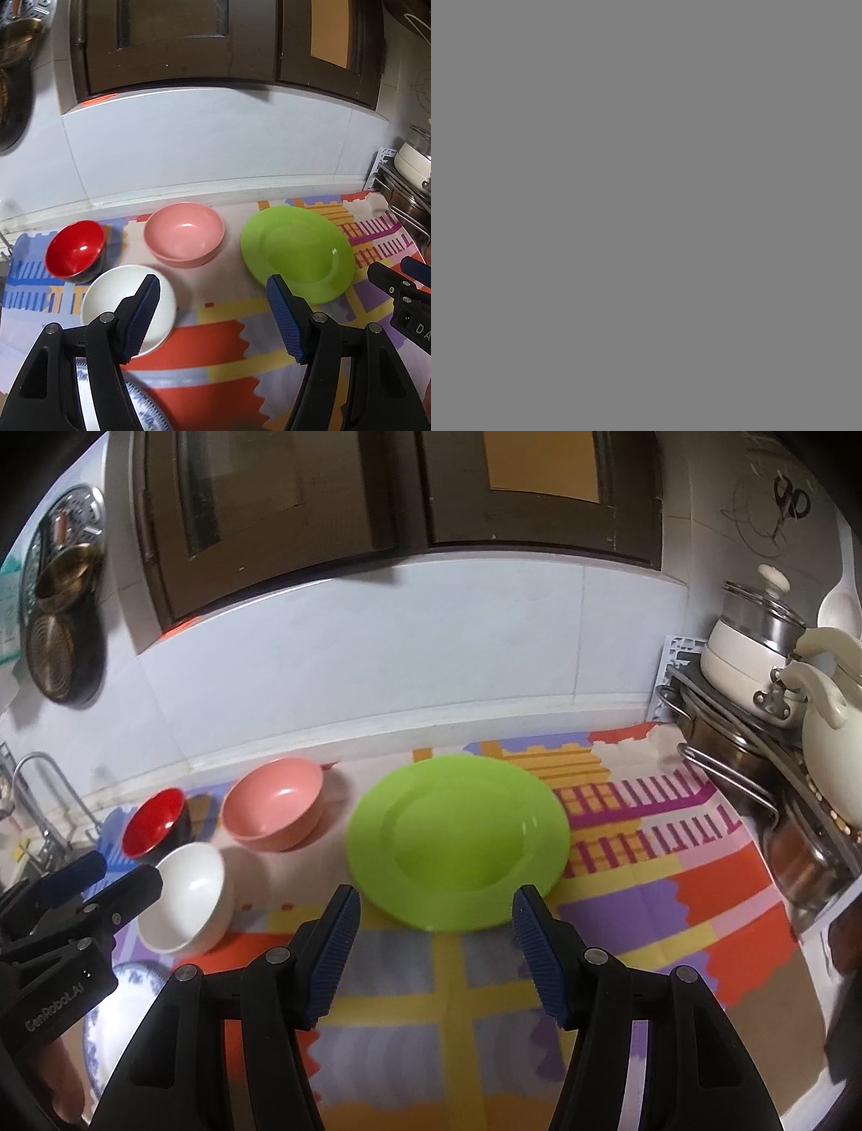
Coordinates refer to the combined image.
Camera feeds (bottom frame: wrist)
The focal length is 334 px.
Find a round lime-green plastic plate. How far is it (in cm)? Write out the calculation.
Location: (459, 840)
Endpoints: (345, 847), (571, 838)
Size in pixels = √((571 - 345)² + (847 - 838)²) = 226 px
Actual size ≈ 20.8 cm
Depth = focal length × actual size / size in pixels = 334 × 20.8 / 226 = 30.7 cm
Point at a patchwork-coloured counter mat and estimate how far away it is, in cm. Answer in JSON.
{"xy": [636, 904], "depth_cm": 24.5}
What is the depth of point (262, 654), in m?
0.316
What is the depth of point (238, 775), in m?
0.408
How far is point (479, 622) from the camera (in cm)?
32.6
